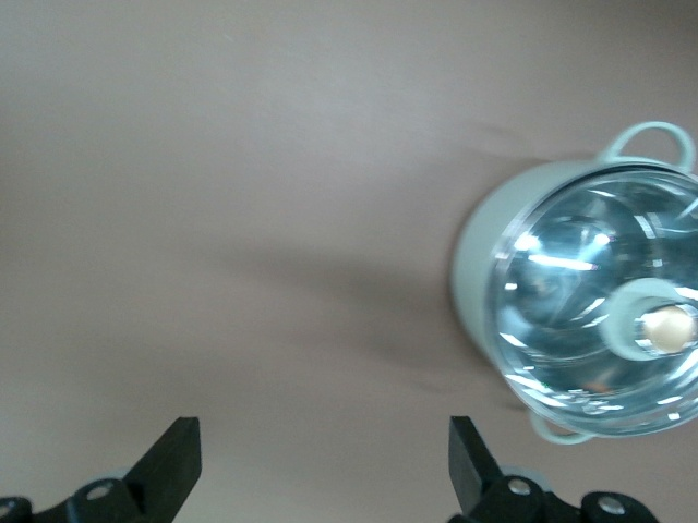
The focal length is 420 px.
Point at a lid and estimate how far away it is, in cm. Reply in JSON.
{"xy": [626, 351], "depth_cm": 34.1}
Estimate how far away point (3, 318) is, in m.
0.509
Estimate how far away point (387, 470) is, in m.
0.554
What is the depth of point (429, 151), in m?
0.477
